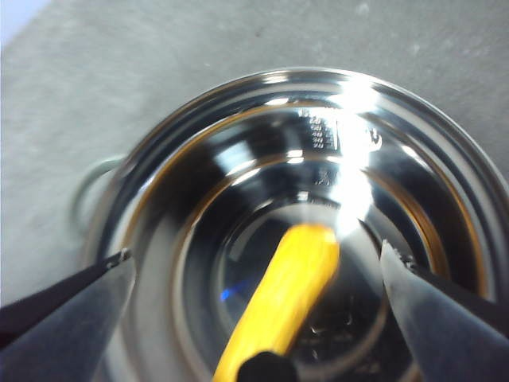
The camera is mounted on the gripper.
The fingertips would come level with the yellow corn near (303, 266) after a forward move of 0.083 meters.
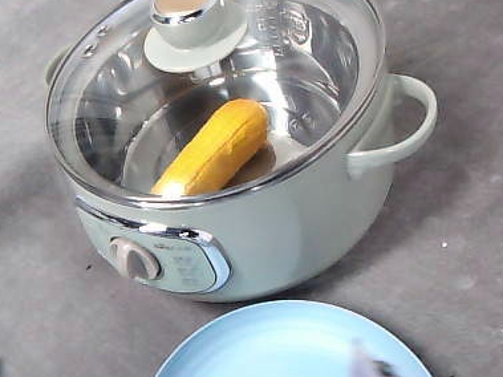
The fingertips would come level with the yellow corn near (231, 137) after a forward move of 0.332 meters.
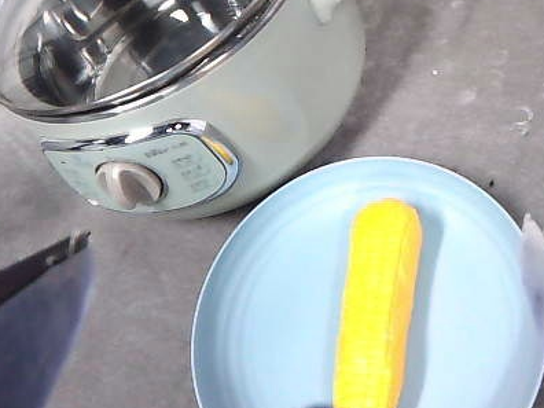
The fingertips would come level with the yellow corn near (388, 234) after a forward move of 0.186 meters.
